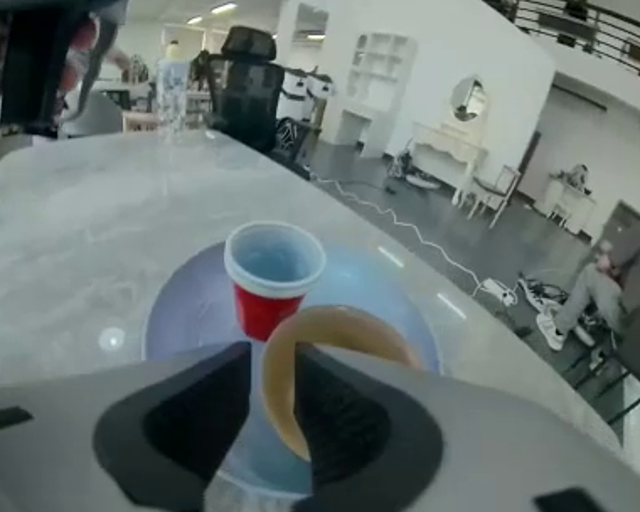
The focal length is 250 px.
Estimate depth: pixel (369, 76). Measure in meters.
About 3.531 m
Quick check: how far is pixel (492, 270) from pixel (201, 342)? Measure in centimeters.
About 240.2 cm
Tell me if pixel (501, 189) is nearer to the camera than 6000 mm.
Yes
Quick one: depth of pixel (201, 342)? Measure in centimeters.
About 19.8 cm
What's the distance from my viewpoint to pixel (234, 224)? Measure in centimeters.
About 34.6 cm
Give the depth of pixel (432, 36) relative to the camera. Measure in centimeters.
About 274.0 cm
